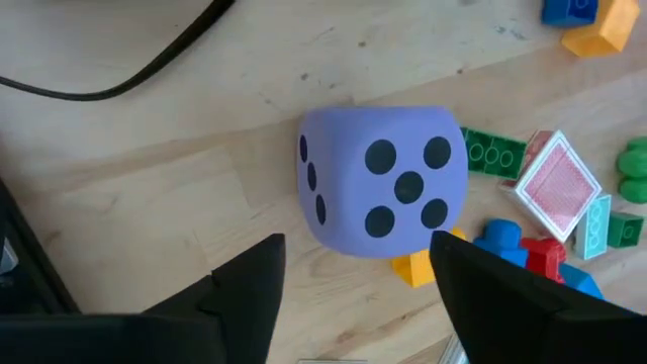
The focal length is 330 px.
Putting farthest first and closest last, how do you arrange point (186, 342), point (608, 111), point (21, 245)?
point (608, 111) > point (21, 245) > point (186, 342)

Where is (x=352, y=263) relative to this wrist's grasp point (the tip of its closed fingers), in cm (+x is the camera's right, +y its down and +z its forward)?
(1.0, 4.2, 14.7)

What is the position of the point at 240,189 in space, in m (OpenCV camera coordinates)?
(-0.057, 0.003, 0.215)

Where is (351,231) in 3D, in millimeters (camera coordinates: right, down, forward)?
(12, 22, 159)

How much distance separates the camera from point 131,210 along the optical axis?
0.644 ft

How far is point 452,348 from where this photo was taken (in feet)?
1.03

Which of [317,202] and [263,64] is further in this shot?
[263,64]

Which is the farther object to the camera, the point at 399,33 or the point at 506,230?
the point at 506,230

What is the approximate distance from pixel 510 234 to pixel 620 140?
177mm

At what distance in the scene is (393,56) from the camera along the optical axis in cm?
23.1

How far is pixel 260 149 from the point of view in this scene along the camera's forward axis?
0.21m

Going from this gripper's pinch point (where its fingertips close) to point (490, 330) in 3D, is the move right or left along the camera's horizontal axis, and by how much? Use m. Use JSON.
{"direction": "right", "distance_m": 0.027}

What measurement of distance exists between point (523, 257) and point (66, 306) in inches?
12.83

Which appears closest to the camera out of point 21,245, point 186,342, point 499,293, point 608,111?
point 186,342

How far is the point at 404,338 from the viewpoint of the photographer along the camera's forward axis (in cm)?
29.1

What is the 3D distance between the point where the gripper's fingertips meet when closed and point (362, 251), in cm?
5.7

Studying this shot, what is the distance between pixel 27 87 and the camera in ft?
0.55

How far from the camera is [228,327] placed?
6.2cm

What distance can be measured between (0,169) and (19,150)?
14 mm

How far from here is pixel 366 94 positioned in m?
0.23

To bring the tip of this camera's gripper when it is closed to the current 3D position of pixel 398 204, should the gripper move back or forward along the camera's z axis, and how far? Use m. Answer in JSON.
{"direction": "forward", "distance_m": 0.055}

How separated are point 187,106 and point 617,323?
20.5cm

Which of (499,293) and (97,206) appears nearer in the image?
(499,293)

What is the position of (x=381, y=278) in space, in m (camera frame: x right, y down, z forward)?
(0.046, 0.076, 0.269)

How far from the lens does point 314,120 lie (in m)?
0.18

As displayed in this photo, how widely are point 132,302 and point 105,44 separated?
0.15 m

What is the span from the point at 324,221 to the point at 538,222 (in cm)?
23.3
